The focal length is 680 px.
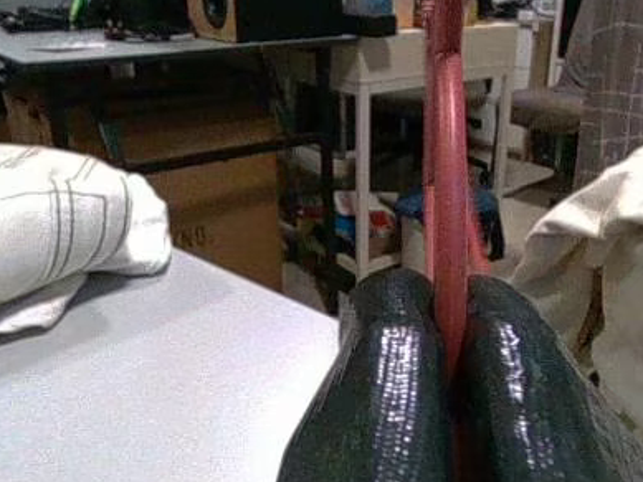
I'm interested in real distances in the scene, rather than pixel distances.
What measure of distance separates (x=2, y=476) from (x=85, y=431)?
30 mm

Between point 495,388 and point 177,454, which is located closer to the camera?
point 495,388

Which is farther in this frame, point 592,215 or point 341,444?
point 592,215

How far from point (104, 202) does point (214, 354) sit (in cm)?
9.6

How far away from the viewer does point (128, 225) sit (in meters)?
0.36

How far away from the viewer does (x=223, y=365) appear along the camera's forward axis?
29.9 centimetres

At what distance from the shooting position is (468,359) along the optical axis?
7.2 centimetres

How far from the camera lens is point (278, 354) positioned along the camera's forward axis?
308mm

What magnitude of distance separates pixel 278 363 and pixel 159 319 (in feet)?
0.23

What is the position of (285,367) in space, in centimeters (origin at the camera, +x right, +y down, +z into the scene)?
(-1.5, 5.5, 29.8)

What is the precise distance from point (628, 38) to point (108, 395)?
57.1cm

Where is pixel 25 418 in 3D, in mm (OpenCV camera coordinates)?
(-112, 68, 268)

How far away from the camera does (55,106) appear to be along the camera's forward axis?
1144 millimetres

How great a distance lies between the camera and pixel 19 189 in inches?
12.46

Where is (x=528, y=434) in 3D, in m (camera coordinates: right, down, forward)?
(0.019, 0.017, 0.059)

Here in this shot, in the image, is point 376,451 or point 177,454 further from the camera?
point 177,454

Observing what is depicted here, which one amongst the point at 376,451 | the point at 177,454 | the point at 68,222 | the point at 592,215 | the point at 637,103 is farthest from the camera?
the point at 637,103

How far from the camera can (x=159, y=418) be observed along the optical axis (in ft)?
0.88

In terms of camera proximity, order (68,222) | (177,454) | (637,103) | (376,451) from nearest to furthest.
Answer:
(376,451)
(177,454)
(68,222)
(637,103)

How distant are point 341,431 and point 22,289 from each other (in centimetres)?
28.2

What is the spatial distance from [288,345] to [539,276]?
26.6 centimetres

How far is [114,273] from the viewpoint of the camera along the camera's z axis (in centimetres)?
37.0

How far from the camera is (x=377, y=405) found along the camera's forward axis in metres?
0.06
